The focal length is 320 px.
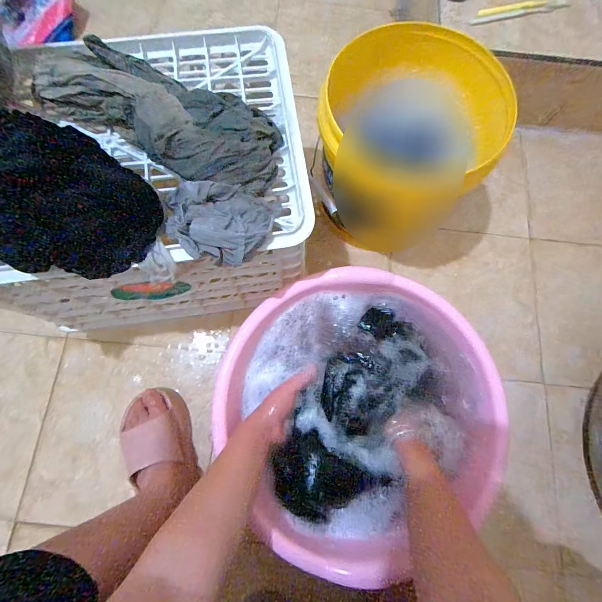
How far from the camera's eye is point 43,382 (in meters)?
0.572

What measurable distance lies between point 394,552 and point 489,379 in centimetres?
25.4

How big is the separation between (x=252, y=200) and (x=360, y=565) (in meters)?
0.455

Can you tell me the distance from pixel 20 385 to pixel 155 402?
26.5 centimetres

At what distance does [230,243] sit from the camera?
1.112ft

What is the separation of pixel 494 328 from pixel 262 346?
46.0 centimetres

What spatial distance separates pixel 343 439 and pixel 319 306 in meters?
0.191

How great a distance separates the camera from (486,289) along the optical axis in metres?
0.636

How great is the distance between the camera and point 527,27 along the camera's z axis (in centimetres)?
61.9

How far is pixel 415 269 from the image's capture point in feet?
2.112

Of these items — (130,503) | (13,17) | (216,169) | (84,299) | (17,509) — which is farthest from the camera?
(13,17)

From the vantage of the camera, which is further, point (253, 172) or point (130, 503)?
point (130, 503)

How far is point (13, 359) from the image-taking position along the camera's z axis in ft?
1.904

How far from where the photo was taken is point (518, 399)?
1.940 feet

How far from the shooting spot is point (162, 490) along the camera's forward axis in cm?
45.4

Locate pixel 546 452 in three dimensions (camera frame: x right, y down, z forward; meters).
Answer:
(0.438, 0.270, 0.565)

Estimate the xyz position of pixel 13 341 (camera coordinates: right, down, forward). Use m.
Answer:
(-0.533, 0.075, 0.589)

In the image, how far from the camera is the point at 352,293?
0.492 metres

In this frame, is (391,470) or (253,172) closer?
(253,172)

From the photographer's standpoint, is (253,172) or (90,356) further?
(90,356)

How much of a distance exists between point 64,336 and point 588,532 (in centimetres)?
98.9

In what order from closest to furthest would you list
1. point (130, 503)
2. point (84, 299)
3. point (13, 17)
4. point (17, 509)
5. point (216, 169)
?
1. point (216, 169)
2. point (130, 503)
3. point (84, 299)
4. point (17, 509)
5. point (13, 17)

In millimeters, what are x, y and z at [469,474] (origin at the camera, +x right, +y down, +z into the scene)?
(225, 231, 424)
